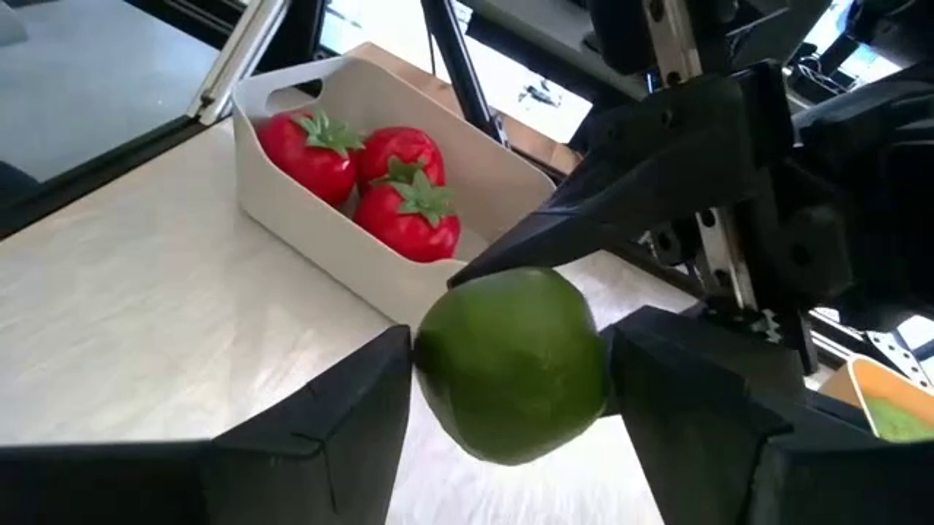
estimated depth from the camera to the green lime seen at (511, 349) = 9.2 cm
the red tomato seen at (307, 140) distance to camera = 30.1 cm
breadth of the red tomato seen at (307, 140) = 6.3 cm
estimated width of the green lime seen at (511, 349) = 3.9 cm
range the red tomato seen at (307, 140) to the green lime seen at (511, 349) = 25.6 cm
